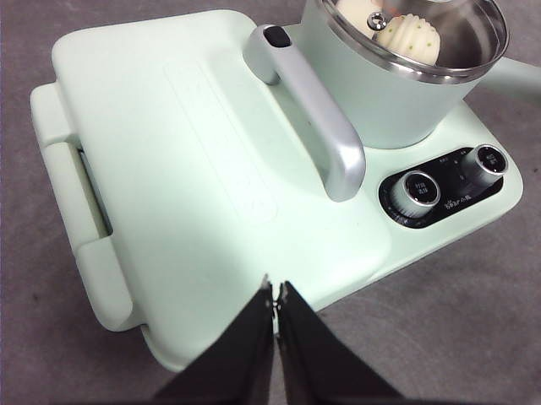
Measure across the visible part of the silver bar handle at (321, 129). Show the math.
True span ≈ 13.6 cm
Edges: (258, 27), (358, 189)
Span in the image = sqrt((358 - 258)^2 + (189 - 27)^2) = 190 px
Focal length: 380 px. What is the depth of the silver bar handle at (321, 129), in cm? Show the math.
Depth = focal length * true span / span in the image = 380 * 13.6 / 190 = 27.2 cm
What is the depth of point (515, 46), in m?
0.565
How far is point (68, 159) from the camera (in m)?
0.252
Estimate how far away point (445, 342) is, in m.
0.325
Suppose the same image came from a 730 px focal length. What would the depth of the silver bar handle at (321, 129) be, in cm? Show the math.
Depth = focal length * true span / span in the image = 730 * 13.6 / 190 = 52.3 cm
